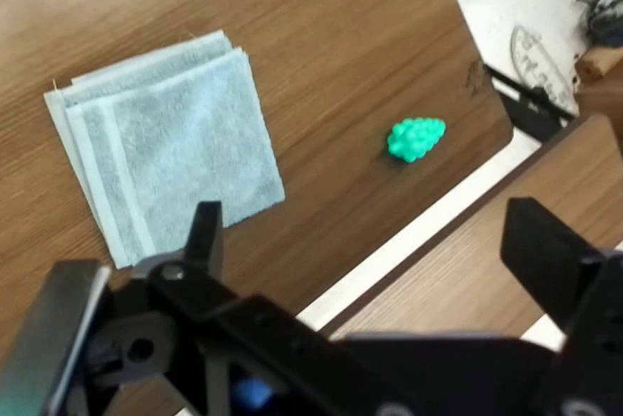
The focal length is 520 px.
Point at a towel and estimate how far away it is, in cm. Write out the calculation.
Location: (183, 147)
Endpoints: (80, 181), (262, 113)
Apparent size = √((262 − 80)² + (181 − 113)²) = 194 px
Actual size ≈ 18.4 cm
Distance = focal length × actual size ÷ apparent size = 520 × 18.4 ÷ 194 = 49.3 cm
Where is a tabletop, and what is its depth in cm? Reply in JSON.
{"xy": [321, 5], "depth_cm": 53.4}
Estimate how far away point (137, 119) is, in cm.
48.0
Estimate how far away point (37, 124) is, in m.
0.45
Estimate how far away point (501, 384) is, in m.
0.08
